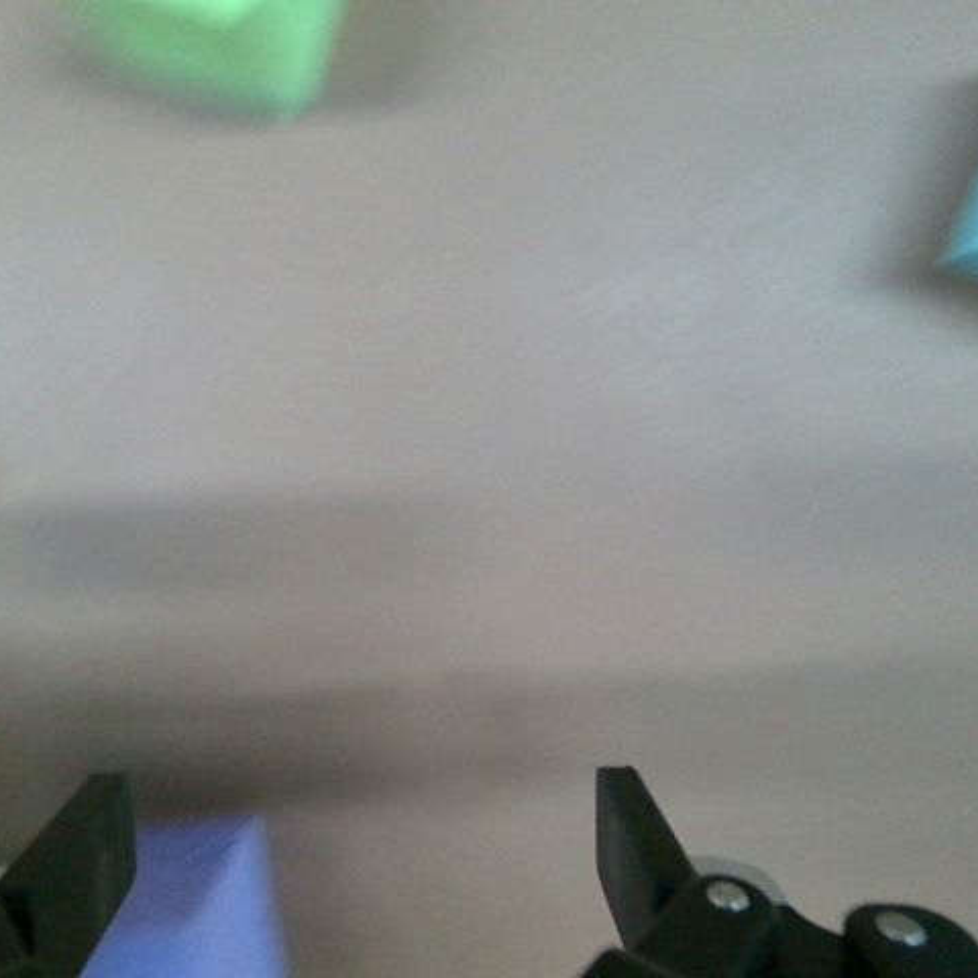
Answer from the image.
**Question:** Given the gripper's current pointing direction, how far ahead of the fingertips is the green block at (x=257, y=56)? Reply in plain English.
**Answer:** Ignoring sideways offset, the green block at (x=257, y=56) is ahead of the fingertips along the approach axis by 6.7 cm.

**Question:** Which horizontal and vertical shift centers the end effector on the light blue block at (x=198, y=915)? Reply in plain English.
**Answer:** The in-plane displacement between the gripper axis and the light blue block at (x=198, y=915) amounts to 4.8 cm left and 5.8 cm down.

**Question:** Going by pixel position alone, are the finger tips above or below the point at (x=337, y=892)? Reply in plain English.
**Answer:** The finger tips appear above the point at (x=337, y=892) in the image.

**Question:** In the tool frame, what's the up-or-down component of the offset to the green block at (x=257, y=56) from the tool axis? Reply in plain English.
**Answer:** The vertical component of the green block at (x=257, y=56)'s offset from the gripper axis, in the wrist image, is 17.0 cm up.

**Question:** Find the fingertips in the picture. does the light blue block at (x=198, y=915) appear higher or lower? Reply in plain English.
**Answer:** In the picture, the light blue block at (x=198, y=915) appears lower than the fingertips.

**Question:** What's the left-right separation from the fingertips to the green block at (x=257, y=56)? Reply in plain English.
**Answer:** The left/right gap between the gripper fingers and the green block at (x=257, y=56) measures 3.2 cm left.

